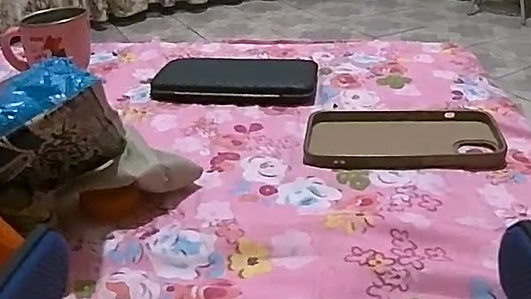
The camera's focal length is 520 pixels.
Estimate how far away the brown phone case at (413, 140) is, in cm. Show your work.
Actual size ≈ 15.4 cm
Opposite edges: (304, 140), (505, 140)
Apparent size = 505 - 304 = 201 px
Depth = focal length * actual size / apparent size = 520 * 15.4 / 201 = 39.8 cm
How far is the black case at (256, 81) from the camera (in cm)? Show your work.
Actual size ≈ 15.5 cm
Opposite edges: (151, 80), (318, 82)
Apparent size = sqrt((318 - 151)^2 + (82 - 80)^2) = 167 px
Depth = focal length * actual size / apparent size = 520 * 15.5 / 167 = 48.3 cm
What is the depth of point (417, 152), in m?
0.363
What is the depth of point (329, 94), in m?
0.470
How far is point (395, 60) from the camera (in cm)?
54.1
